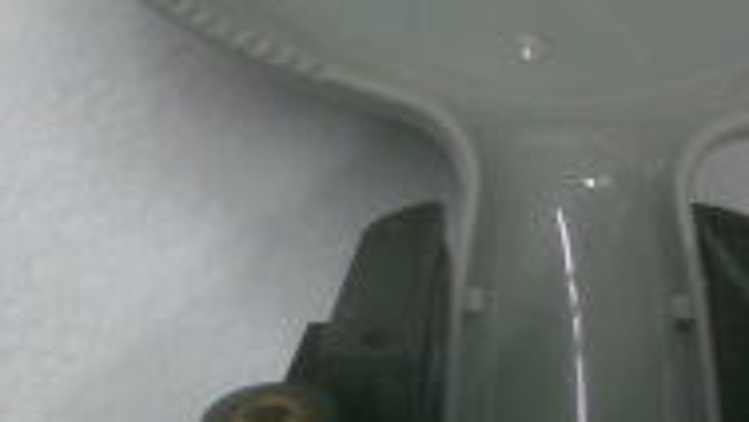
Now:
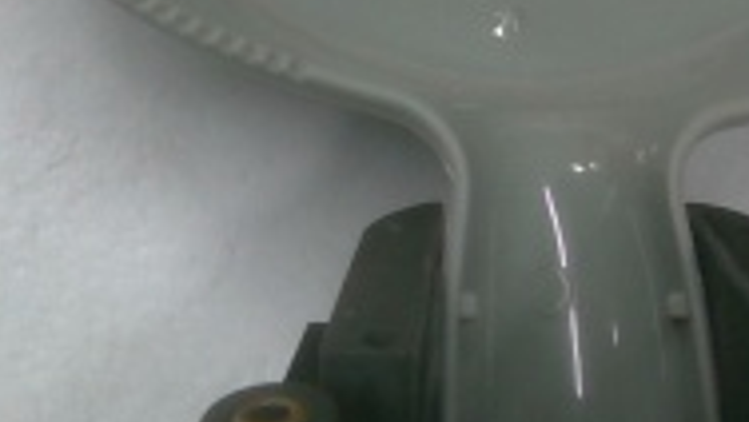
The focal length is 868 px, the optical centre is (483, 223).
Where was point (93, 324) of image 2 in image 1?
[207, 193]
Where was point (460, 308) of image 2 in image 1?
moved
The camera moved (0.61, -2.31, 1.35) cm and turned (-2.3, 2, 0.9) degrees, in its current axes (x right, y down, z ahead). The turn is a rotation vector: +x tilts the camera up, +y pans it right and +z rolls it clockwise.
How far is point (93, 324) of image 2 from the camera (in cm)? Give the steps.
In image 1: (207, 193)
Lens distortion: small
Without the rotation = (207, 193) rotated by (2.3, -2, -0.9) degrees = (172, 162)
Shift in y = 162 - 324 = -162 px
Pixels from centre = 162 - 223 = -61 px
Depth = (focal length * move down - pixels from centre * move ahead) / shift = (868 * (-2.31) - (-61) * 1.35) / (-162) = (-2005.08 - (-82.35)) / (-162) = -1922.73 / (-162) = 11.9 cm
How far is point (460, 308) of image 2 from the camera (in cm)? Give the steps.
In image 1: it moved, so can't triangulate
Depth by eye ~ 8.5 cm
